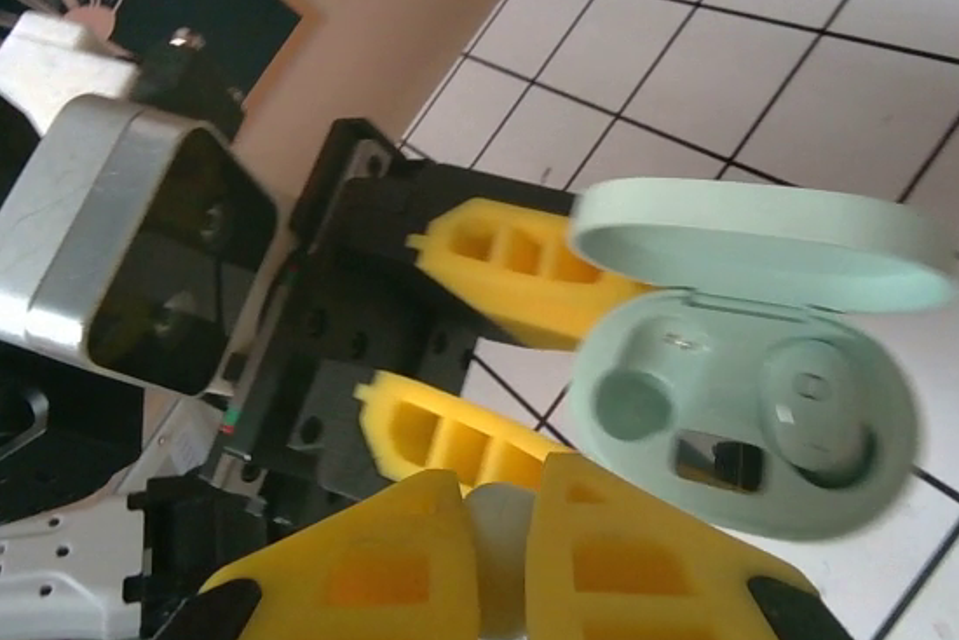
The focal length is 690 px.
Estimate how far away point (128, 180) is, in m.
0.103
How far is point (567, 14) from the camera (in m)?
0.580
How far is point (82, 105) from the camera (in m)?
0.109
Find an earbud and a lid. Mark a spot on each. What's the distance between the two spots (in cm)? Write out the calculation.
Earbud: at (811, 405), depth ≈ 11.2 cm
Lid: at (782, 245), depth ≈ 9.5 cm
Offset in the image plane ≈ 2.9 cm
Depth offset = 11.2 - 9.5 = 1.7 cm
Total distance = √(offset in the image plane² + depth offset²) = √(2.9² + 1.7²) = 3.4 cm
